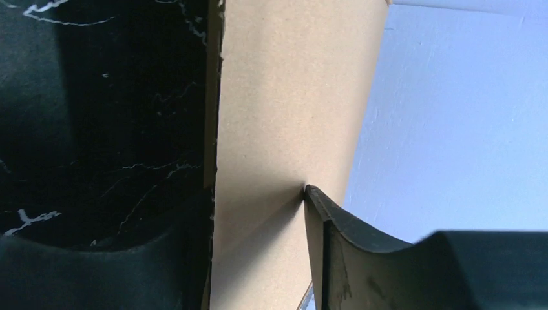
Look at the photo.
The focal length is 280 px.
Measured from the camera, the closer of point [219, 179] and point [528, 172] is point [219, 179].
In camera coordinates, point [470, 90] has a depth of 51.8 cm.
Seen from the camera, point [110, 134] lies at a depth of 10.7 cm.
